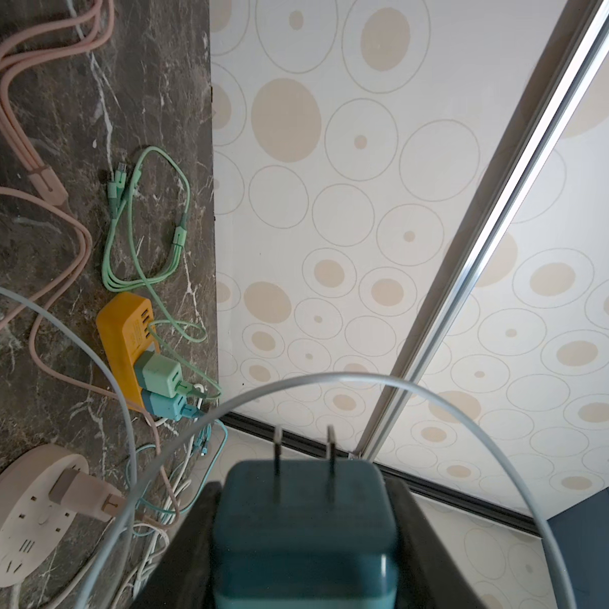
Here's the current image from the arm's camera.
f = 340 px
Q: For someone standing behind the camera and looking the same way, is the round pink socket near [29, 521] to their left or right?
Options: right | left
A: left
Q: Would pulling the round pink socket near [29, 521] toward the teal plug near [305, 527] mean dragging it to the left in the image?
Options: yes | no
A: no
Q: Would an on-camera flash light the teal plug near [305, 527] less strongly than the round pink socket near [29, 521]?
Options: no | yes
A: no
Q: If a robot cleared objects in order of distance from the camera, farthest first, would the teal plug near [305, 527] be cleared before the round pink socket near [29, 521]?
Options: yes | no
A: no
